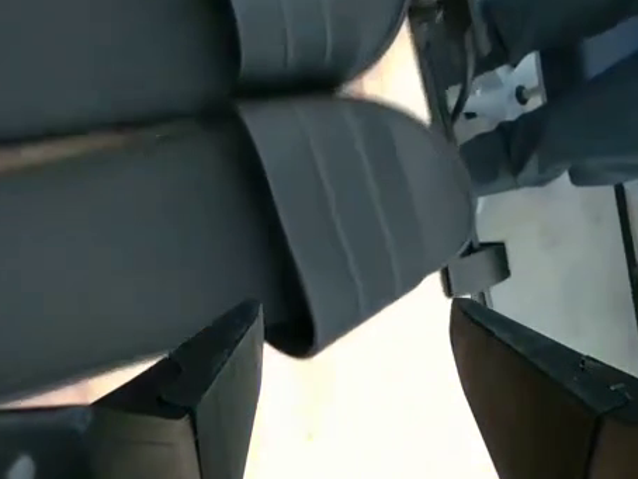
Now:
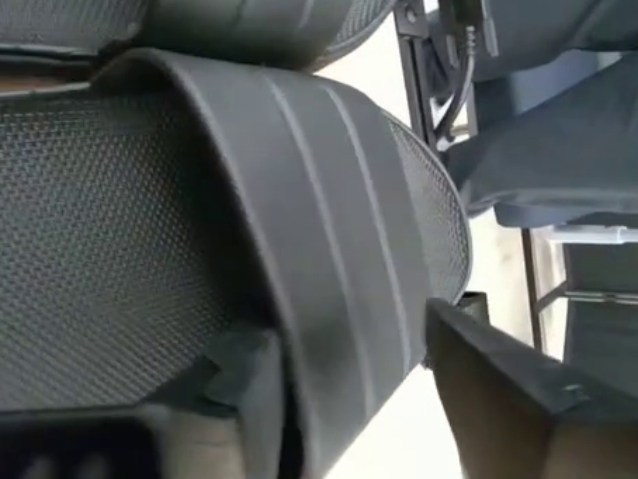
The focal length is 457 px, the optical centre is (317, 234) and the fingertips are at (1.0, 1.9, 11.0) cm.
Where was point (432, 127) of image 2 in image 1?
[448, 116]
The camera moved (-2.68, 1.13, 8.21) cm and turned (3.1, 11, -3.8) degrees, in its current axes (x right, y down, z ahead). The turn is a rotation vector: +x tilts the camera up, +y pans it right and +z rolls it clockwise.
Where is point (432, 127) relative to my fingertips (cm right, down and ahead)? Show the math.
In image 1: (448, 116)
Lens distortion: small
Corrected for the turn = (448, 116) rotated by (-3.1, -11, 3.8) degrees = (362, 151)
Parallax in x = 362 − 432 = -70 px
Pixels from centre = 362 − 317 = 45 px
Depth = (focal length × move right − pixels from centre × move ahead) / parallax = (457 × (-2.68) − 45 × 8.21) / (-70) = (-1224.76 − 369.45) / (-70) = -1594.21 / (-70) = 22.8 cm
Right of the camera = (x − centre x) × depth / focal length = (432 − 317) × 22.8 / 457 = 5.7 cm
Down from the camera = (y − centre y) × depth / focal length = (127 − 234) × 22.8 / 457 = -5.3 cm
From the fingertips = (right, down, depth) − fingertips = (5.7, -5.3, 22.8) − (1.0, 1.9, 11.0) = (4.7, -7.2, 11.8) cm
Is that point where the fingertips would close? no
